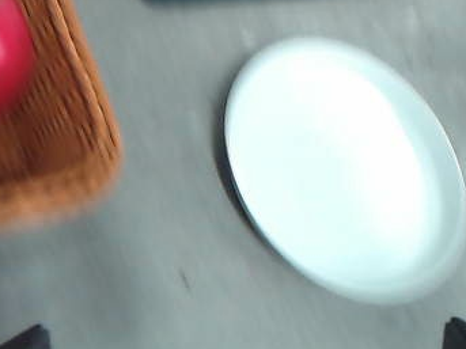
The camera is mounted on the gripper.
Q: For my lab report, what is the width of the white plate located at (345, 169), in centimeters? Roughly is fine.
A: 20 centimeters
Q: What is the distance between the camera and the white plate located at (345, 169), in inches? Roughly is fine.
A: 17 inches
